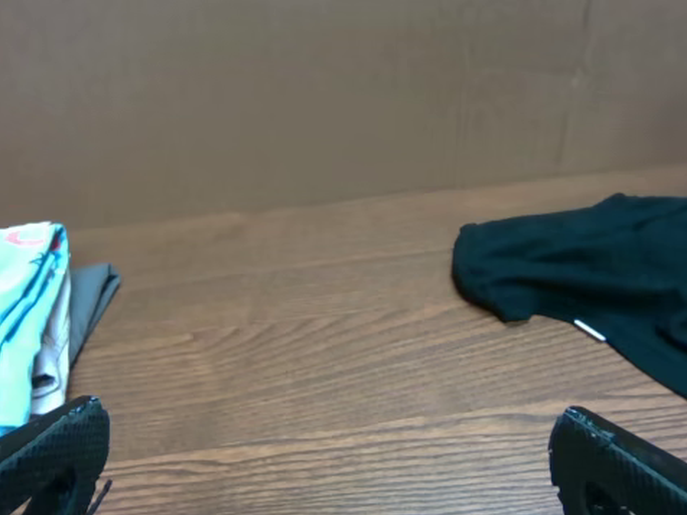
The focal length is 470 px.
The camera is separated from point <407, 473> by 27 cm.
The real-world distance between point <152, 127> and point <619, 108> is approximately 58 cm.
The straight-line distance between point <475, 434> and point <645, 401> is 12 cm.
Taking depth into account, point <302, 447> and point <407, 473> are 7 cm apart.
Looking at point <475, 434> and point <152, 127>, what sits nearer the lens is point <475, 434>.
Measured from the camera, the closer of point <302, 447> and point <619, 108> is point <302, 447>.
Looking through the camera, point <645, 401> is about 30 cm away.
